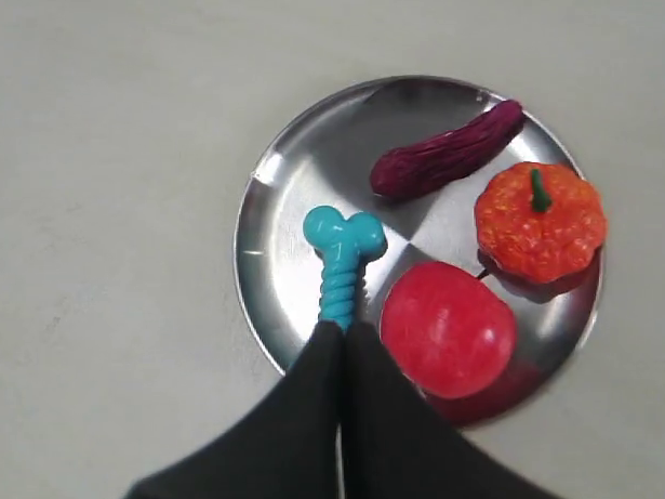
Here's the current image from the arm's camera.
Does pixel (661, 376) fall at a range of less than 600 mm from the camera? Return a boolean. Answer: True
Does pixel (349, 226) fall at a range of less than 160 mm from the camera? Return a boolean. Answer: False
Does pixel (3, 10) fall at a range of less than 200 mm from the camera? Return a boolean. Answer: False
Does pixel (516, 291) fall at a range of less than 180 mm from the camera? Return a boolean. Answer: False
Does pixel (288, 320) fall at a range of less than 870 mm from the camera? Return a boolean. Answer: True
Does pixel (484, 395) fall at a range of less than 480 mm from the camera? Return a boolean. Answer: True
